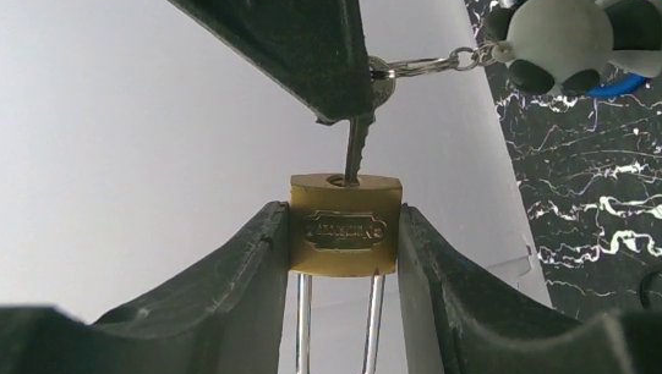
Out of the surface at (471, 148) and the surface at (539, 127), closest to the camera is the surface at (539, 127).
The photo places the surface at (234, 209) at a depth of 0.713 meters.
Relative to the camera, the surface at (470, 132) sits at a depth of 0.775 meters.
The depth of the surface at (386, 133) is 0.755 meters.
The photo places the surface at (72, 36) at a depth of 0.704 meters.
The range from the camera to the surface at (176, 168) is 0.708 meters.
